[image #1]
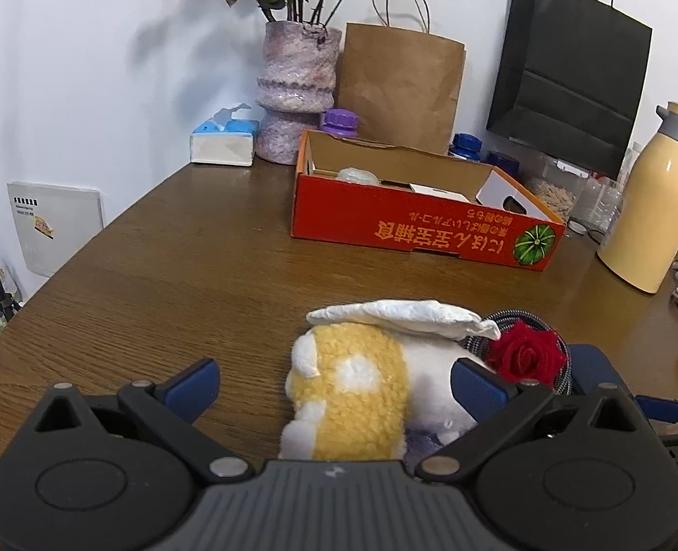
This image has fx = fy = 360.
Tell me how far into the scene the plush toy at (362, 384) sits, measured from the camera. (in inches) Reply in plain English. The camera is 6.1 inches from the plush toy at (362, 384).
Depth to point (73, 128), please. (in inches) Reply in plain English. It's 25.6 inches away.
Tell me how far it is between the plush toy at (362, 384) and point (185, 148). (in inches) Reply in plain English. That's roughly 27.5 inches.
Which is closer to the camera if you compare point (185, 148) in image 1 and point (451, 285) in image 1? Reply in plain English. Point (451, 285) in image 1 is closer to the camera.
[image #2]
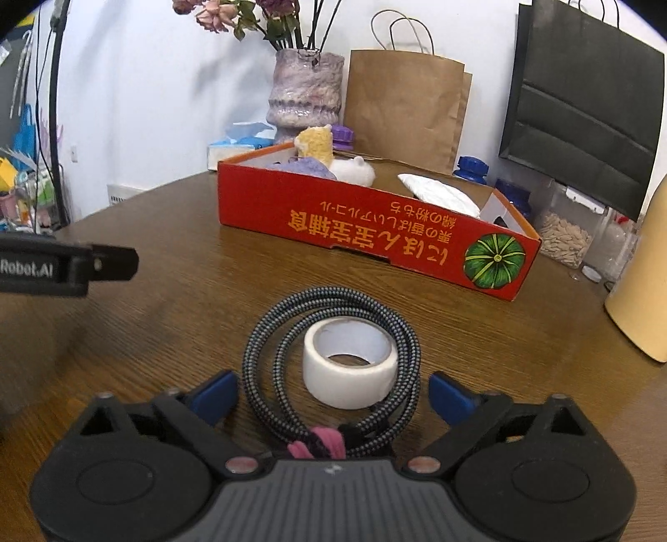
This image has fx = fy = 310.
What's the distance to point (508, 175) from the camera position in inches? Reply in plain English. The camera is 18.3 inches from point (508, 175).
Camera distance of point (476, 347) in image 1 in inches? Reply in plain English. About 8.8 inches.
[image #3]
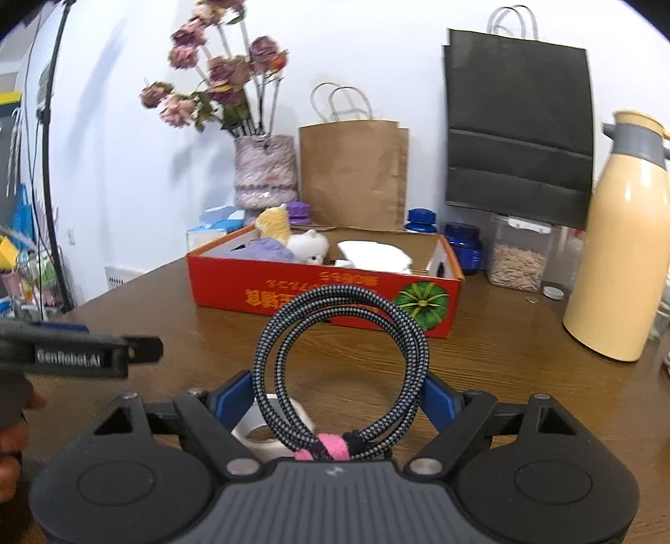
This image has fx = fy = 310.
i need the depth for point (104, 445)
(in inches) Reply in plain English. 2.0 inches from the camera.
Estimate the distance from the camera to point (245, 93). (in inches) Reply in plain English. I'd say 17.5 inches.
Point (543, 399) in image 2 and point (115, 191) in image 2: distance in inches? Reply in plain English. Just about 52.5 inches.
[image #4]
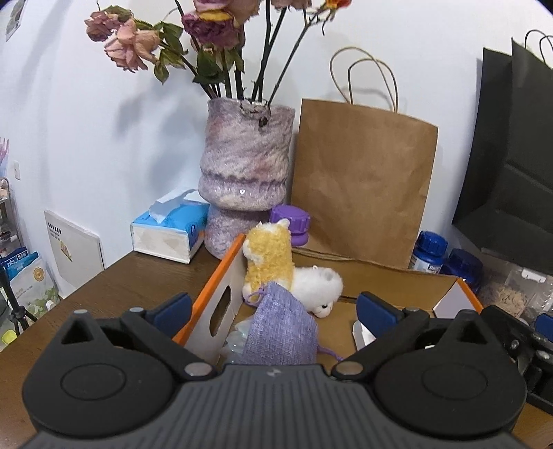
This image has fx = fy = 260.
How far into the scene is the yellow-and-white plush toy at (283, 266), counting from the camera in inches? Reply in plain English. It's 11.2 inches away.
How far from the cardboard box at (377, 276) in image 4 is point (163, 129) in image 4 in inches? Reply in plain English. Close to 18.7 inches.
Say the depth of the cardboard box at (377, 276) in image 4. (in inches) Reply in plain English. Roughly 12.7 inches from the viewpoint.
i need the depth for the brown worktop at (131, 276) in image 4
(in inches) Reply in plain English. Close to 12.5 inches.
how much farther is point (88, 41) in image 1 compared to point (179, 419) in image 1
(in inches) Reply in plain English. 18.1 inches behind.
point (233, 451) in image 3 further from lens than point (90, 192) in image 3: no
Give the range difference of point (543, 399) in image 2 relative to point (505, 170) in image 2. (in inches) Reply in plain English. Estimated -11.4 inches.
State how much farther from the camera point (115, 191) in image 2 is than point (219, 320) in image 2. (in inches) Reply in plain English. I'd say 28.4 inches.
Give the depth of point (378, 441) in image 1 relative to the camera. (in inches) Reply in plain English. Around 5.4 inches.
